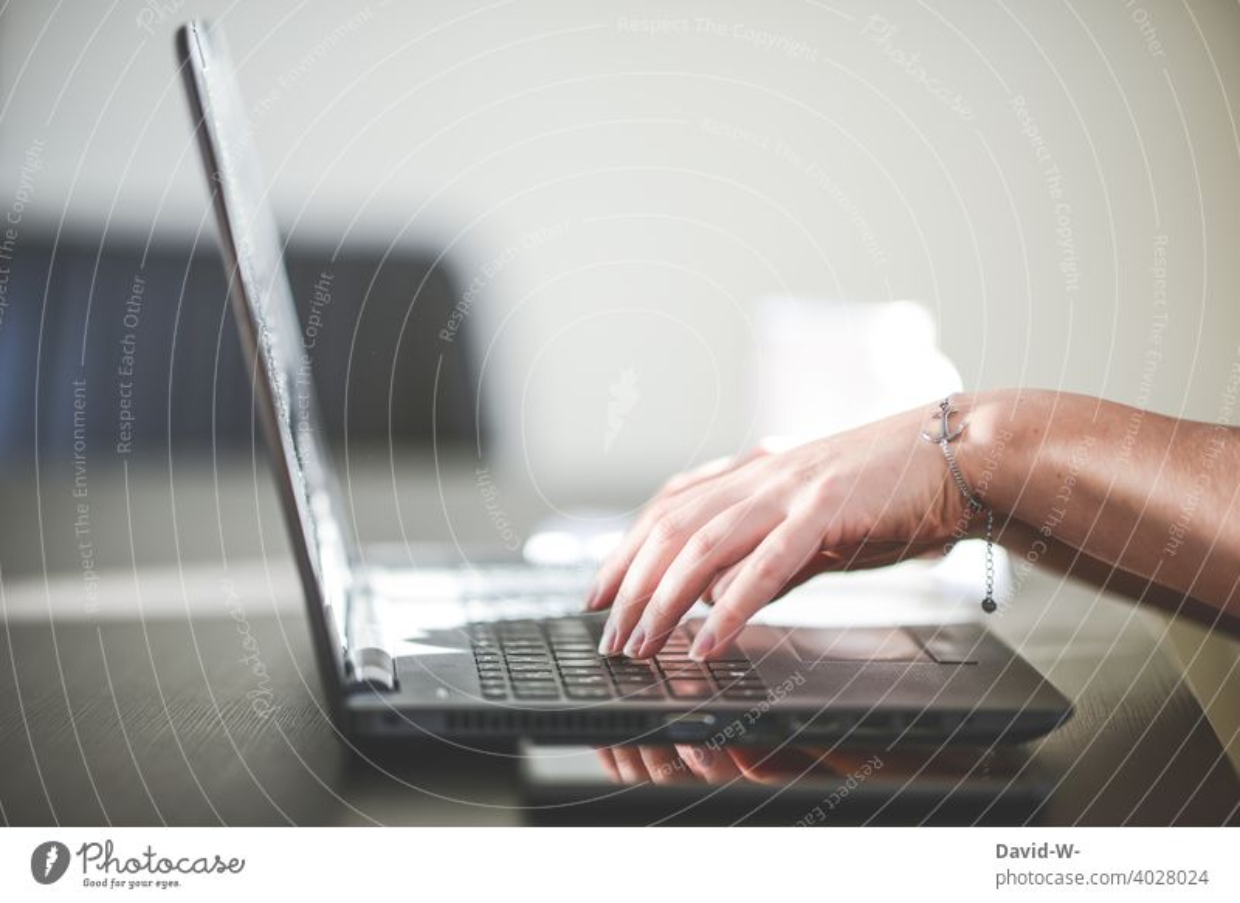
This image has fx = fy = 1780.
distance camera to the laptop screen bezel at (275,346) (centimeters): 64.2
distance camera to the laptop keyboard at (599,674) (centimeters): 60.9
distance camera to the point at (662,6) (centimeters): 72.6
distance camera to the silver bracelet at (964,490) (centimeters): 68.2
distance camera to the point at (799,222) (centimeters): 81.8
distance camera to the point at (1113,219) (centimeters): 77.7
